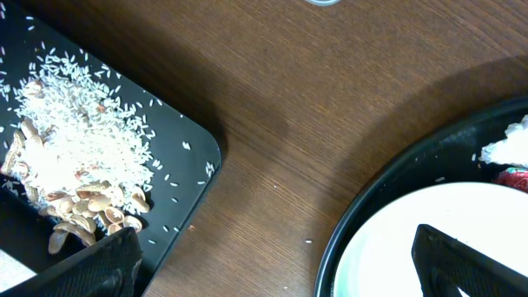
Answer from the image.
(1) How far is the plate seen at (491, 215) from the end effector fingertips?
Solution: 20.6 centimeters
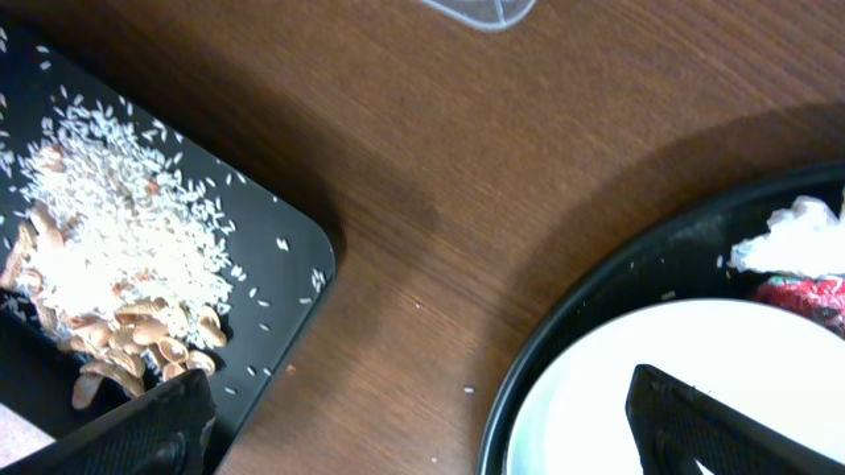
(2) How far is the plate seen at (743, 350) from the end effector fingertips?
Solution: 20.5 centimeters
